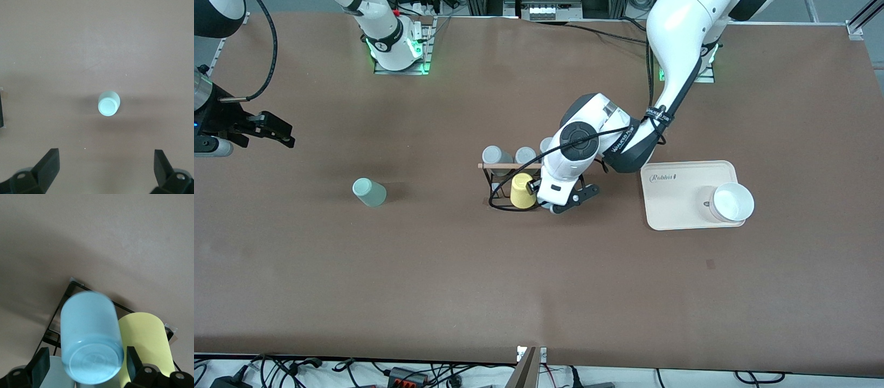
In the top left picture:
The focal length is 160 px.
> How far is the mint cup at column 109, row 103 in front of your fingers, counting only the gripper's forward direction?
Roughly 0.301 meters ahead of the tips.
